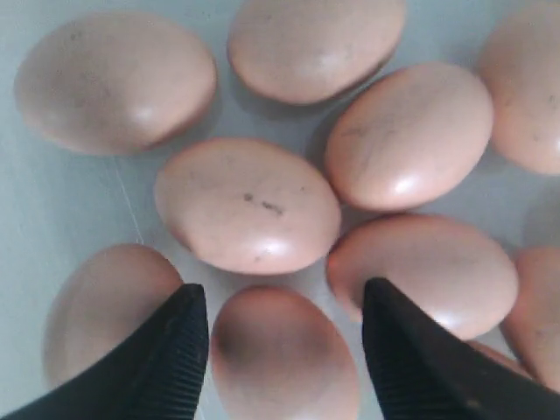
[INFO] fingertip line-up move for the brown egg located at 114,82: left by 4.6 cm; up by 6.0 cm
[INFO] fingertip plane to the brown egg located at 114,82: 2.1 cm
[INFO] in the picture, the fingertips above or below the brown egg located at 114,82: below
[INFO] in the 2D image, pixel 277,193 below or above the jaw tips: above
